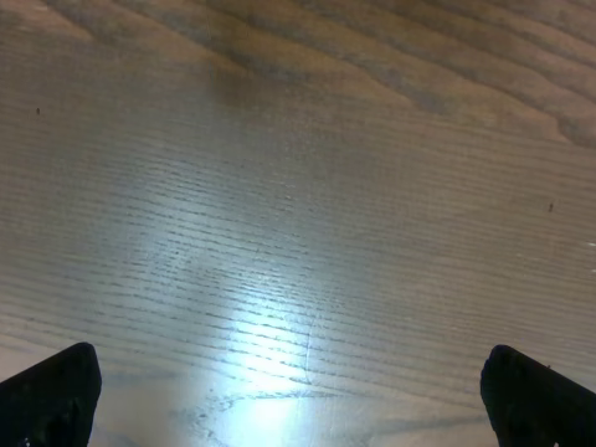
[request] Please tell me the depth of point column 165, row 159 as seen from the camera. Answer in a sentence.
[reply] The distance between the lens and point column 165, row 159 is 21.1 centimeters.
[request] Quick one: point column 51, row 183 or point column 98, row 415, which is farther out from the camera? Answer in a sentence.
[reply] Between point column 98, row 415 and point column 51, row 183, the object deeper in the scene is point column 98, row 415.
[request] Point column 232, row 333 vs point column 37, row 160: is the first one nearer the camera? Reply YES or NO.
[reply] NO
[request] What distance is point column 41, row 124 from the camera at? Answer in a sentence.
[reply] Measured from the camera, point column 41, row 124 is 20.1 centimeters away.
[request] Would you say point column 253, row 225 lies more than 30 centimeters from where the camera is? Reply YES or NO.
[reply] NO
[request] Q: distance between point column 37, row 160 and point column 41, row 124? Answer in a sentence.
[reply] Point column 37, row 160 and point column 41, row 124 are 1.9 centimeters apart.
